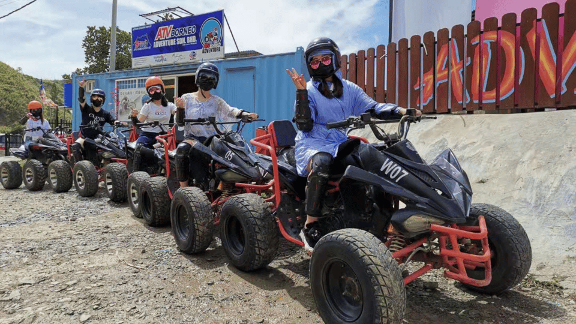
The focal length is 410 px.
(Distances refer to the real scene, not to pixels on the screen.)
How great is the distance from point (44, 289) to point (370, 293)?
2764 mm

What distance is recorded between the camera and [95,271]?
3.85 meters

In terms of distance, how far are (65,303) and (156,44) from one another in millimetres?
12476

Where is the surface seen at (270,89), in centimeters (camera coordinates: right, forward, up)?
(-44, 1012, 181)

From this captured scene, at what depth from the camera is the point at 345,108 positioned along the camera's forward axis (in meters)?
3.54

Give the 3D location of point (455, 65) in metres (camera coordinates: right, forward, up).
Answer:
(3.01, 7.33, 1.73)

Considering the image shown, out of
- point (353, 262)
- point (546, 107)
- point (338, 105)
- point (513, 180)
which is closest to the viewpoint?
point (353, 262)

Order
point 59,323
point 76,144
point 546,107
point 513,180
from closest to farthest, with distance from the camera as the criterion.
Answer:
point 59,323
point 513,180
point 546,107
point 76,144

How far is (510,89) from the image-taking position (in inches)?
259

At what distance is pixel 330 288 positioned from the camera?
266cm

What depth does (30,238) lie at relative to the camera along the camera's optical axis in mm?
5062

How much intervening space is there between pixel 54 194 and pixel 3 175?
269 centimetres

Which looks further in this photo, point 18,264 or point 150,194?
point 150,194

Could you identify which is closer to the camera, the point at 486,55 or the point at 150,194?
the point at 150,194

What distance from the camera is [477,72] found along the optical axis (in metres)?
7.05

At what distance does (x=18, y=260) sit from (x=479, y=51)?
7.30 metres

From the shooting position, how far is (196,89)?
15516 mm

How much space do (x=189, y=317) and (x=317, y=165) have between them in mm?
1431

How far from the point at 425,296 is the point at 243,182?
220 centimetres

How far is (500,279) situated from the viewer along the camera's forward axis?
291 centimetres

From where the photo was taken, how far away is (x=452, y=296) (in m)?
3.24

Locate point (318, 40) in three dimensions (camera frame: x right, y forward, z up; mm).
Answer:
(245, 3309, 984)

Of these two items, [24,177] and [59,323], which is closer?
[59,323]
